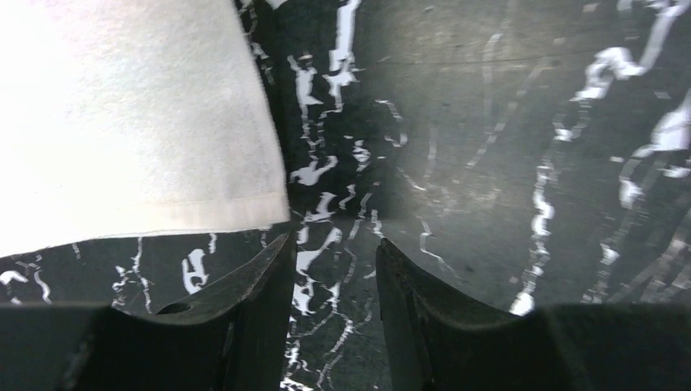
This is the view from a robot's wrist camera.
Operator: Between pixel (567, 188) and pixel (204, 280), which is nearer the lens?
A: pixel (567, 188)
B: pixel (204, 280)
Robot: A
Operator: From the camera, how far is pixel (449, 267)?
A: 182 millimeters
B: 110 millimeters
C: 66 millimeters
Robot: A
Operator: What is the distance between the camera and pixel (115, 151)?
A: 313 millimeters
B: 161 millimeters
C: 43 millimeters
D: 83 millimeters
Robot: B
